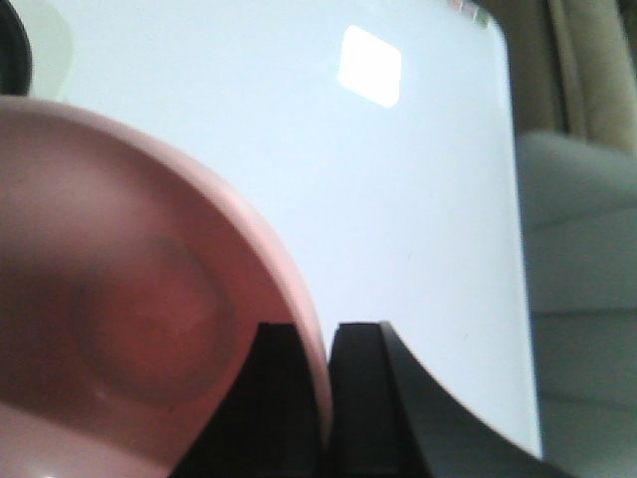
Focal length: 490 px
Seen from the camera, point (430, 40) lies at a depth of 653 mm.
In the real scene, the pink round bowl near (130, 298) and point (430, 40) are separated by 600 mm, point to point.
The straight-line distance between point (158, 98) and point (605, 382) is 577 mm.
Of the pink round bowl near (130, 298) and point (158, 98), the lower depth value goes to the pink round bowl near (130, 298).
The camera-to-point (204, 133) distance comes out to 429 mm.
